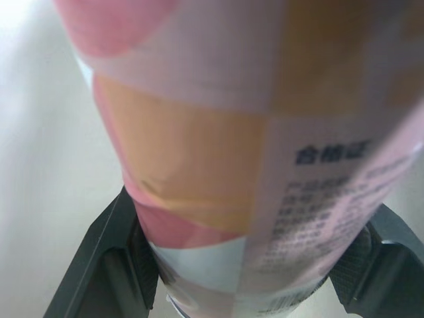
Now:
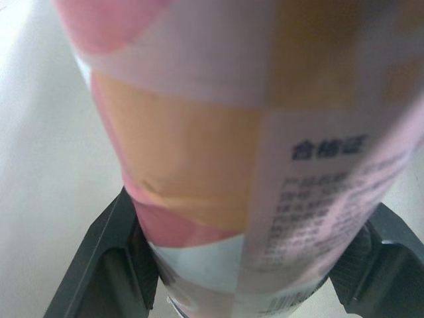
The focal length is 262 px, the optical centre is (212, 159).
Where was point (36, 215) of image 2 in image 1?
[35, 222]
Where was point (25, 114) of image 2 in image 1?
[18, 120]
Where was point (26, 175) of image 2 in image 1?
[22, 183]
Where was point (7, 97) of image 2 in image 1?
out of view
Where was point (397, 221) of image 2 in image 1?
on the gripper
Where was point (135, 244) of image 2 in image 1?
on the gripper
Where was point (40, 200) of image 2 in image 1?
[38, 207]
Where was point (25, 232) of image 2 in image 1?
[25, 240]
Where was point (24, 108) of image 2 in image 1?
[17, 114]
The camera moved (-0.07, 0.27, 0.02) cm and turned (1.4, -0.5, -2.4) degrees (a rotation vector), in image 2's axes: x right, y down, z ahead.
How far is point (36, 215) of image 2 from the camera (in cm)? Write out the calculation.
Match in image 1: (35, 222)
Lens distortion: small
Without the rotation = (35, 222) rotated by (-1.4, 0.5, 2.4) degrees = (35, 221)
Disparity in y = 221 − 215 = 6 px, too small to triangulate
Depth by eye ≈ 11.1 cm
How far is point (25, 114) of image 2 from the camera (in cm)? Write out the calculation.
Match in image 1: (18, 120)
Lens distortion: small
Without the rotation = (18, 120) rotated by (-1.4, 0.5, 2.4) degrees = (24, 119)
Disparity in y = 119 − 114 = 5 px, too small to triangulate
Depth by eye ≈ 13.4 cm
